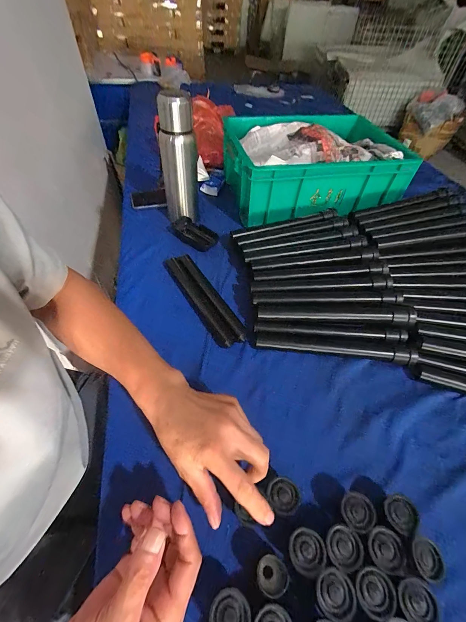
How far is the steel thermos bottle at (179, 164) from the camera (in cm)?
57.5
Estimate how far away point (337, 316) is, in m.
0.437
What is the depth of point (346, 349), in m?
0.428
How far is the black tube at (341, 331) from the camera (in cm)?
45.0
